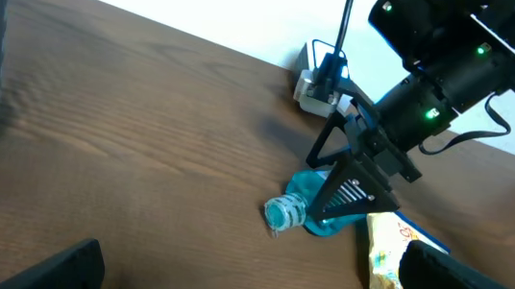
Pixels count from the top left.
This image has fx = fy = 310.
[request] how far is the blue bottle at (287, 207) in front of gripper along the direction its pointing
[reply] About 17 cm, forward only.
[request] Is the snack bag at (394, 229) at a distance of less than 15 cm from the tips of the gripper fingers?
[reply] no
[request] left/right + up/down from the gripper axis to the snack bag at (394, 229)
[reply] Aligning the claw with the snack bag at (394, 229) in the tool frame takes 15 cm right and 15 cm down.
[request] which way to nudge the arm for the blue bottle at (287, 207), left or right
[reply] Going by the photo, right.
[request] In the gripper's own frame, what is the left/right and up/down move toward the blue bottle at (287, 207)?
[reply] The gripper should go 4 cm right and 11 cm down.
